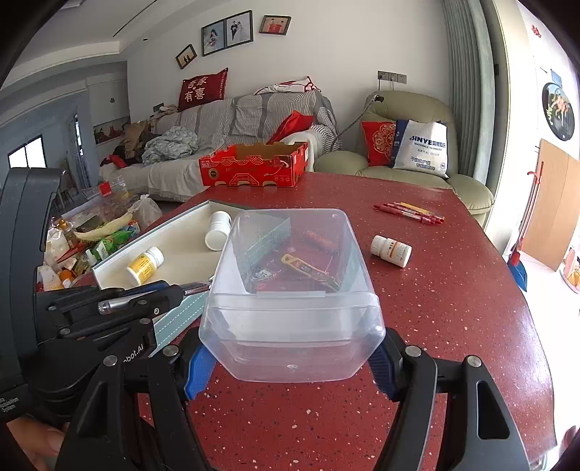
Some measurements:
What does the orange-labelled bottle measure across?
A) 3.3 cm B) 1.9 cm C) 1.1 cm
A
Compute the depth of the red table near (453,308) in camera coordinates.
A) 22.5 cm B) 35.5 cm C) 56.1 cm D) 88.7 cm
A
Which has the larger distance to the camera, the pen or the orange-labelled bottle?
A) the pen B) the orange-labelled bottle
B
